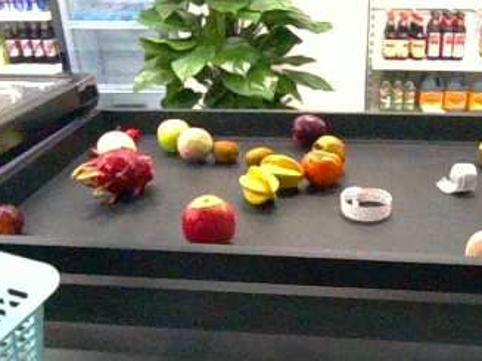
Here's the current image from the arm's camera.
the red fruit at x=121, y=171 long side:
0.134 metres
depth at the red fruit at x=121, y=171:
1.157 metres
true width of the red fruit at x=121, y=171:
0.091 metres
